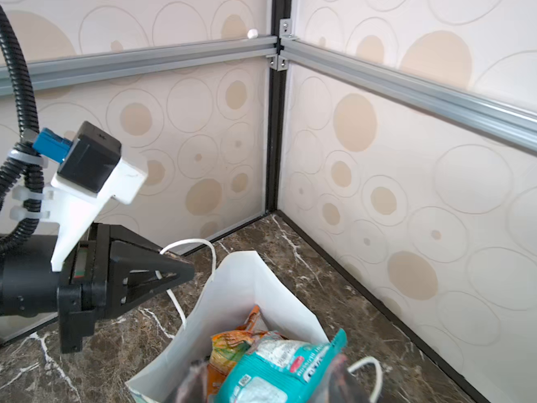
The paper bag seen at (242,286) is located 295 mm from the end effector's fingertips.
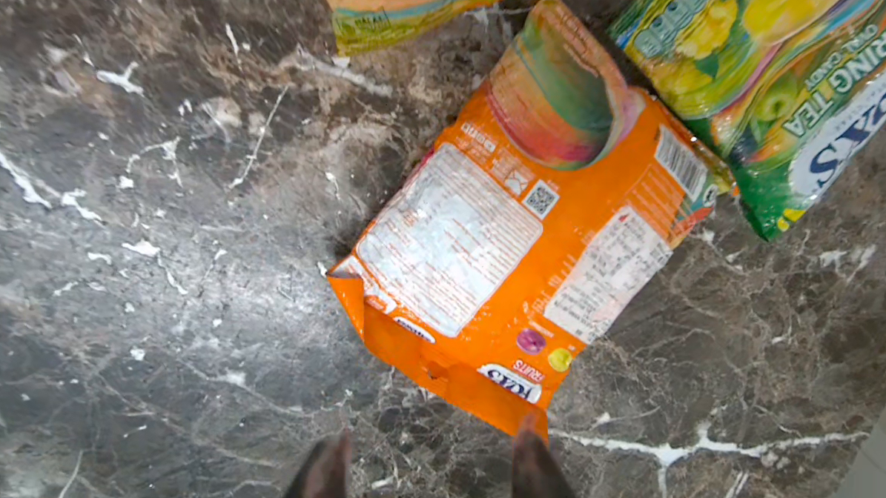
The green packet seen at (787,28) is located 241 mm from the end effector's fingertips.
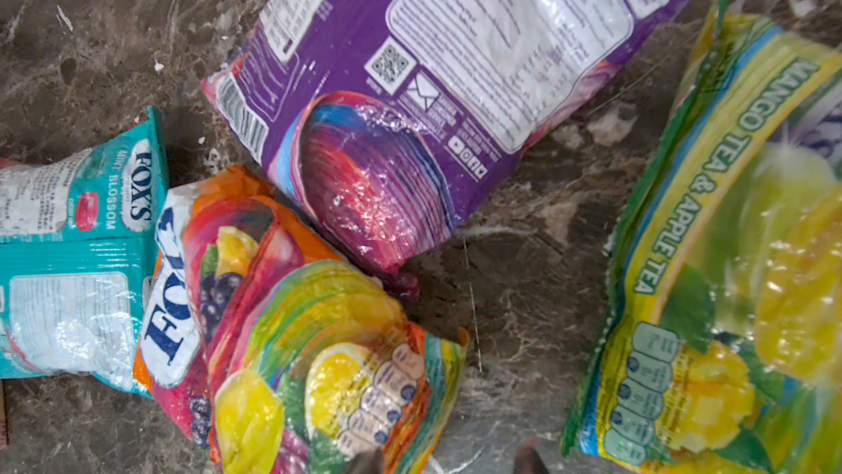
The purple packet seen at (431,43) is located 112 mm from the end effector's fingertips.
